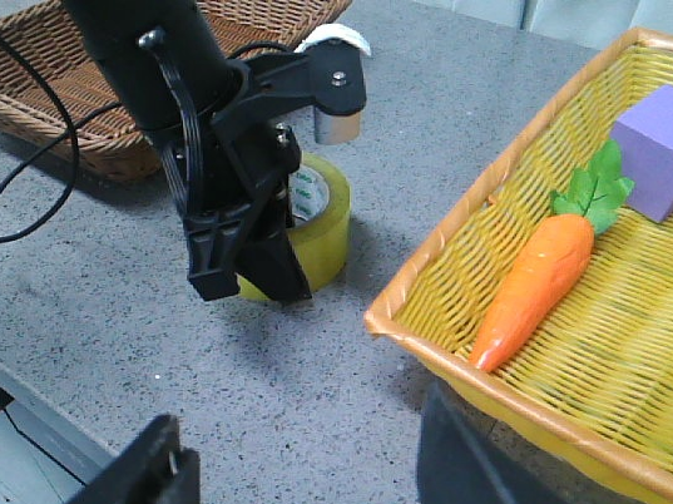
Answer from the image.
Q: Suppose the image is rotated so its left edge becomes the top edge. Would the tape be below or above the carrot?
a. above
b. below
A: a
Q: Counting the tape and the carrot, how many lie further left in the image than the carrot: one or none?
a. none
b. one
A: b
